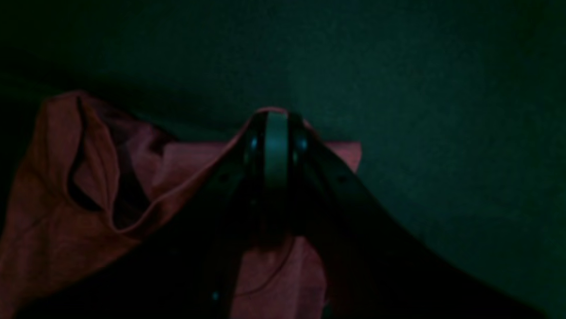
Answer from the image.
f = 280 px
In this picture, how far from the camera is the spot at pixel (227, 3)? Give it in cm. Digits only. 17.7
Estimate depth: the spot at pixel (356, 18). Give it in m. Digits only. 0.170
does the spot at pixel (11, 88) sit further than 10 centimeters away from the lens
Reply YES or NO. YES
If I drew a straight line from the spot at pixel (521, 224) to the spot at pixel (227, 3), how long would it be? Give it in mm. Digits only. 234
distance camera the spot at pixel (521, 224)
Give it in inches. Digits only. 7.1
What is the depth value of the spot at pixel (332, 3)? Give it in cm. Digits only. 17.0
